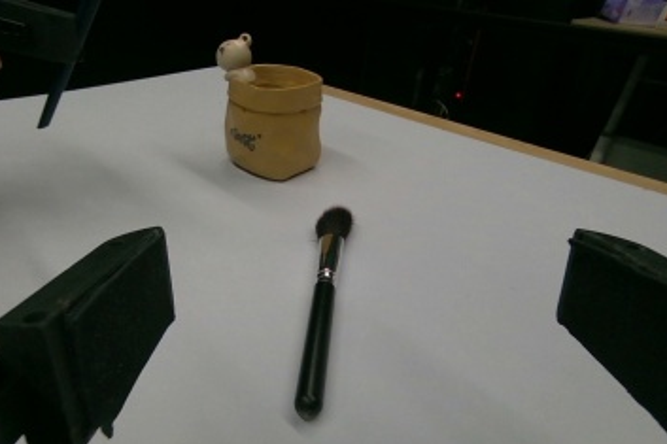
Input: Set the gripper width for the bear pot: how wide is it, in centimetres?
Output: The bear pot has a width of 7.6 cm.
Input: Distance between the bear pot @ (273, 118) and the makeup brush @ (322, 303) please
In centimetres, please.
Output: Between the bear pot and the makeup brush, the distance is 16.5 cm.
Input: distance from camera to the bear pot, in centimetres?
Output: The bear pot is at a depth of 31.2 cm.
